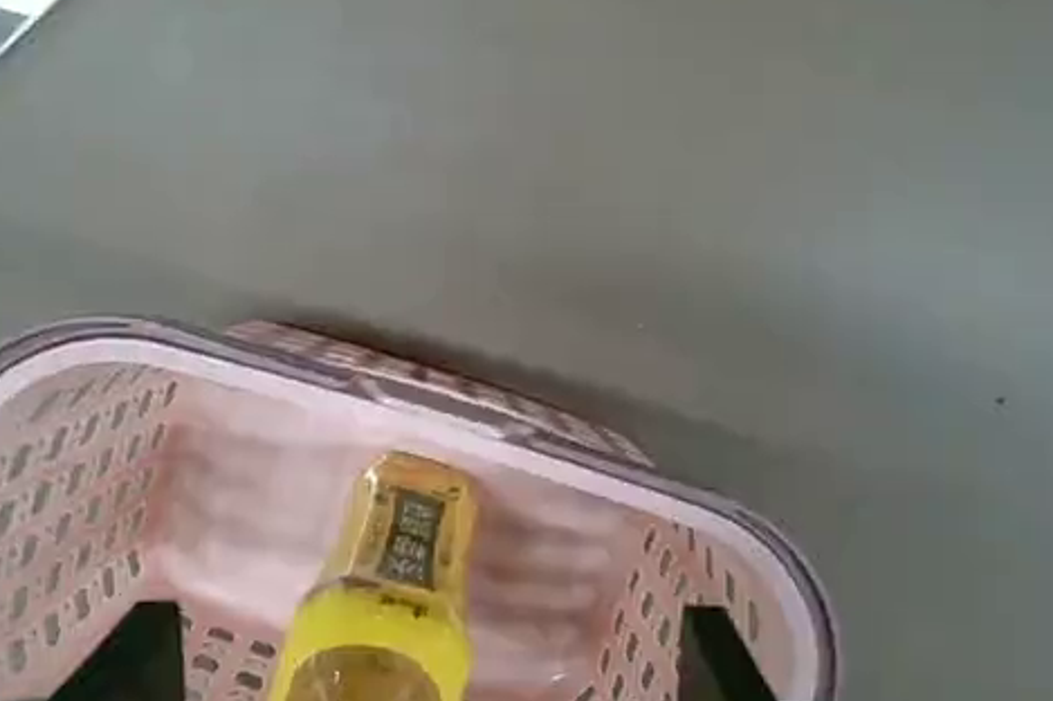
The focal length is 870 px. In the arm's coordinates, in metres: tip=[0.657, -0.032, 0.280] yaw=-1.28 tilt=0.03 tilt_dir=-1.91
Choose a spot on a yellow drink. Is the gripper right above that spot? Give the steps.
Yellow drink: pixel (378, 650)
Spot straight below the gripper: (452, 444)
Offset right in the picture ≈ -0.023 m
Offset up in the picture ≈ -0.062 m
Picture right, in the arm's axes = (cos(yaw), sin(yaw)) = (cos(-1.28), sin(-1.28)) = (0.287, -0.958)
Picture up, in the arm's axes = (-sin(yaw), cos(yaw)) = (0.958, 0.287)
Move = offset right × picture right + offset up × picture up = -0.023 × (0.287, -0.958) + (-0.062) × (0.958, 0.287) = (-0.066, 0.004) m
Goal = tip + move = (0.657, -0.032) + (-0.066, 0.004) = (0.591, -0.028) m
Length of the move = √((-0.066)² + 0.004²) = 0.066 m
Lined up (within 0.02 m)? 0.066 ≥ 0.02, so no
